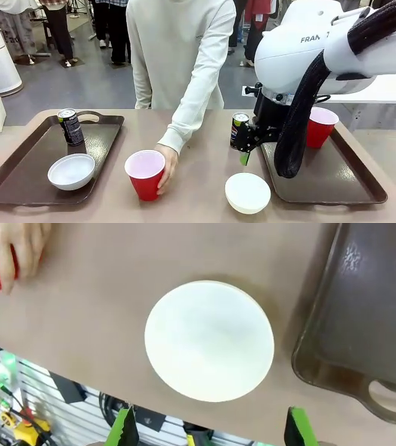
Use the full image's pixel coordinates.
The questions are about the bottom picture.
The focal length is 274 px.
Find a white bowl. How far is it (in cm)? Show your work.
Pixel: (210, 340)
Edges: (144, 341), (273, 341)
Size in pixels = 273 - 144 = 129 px
True size ~ 11.2 cm
Distance from the camera = focal length * true size / size in pixels = 274 * 11.2 / 129 = 23.8 cm
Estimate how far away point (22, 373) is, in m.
0.575
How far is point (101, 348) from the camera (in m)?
0.317
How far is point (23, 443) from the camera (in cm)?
57.1
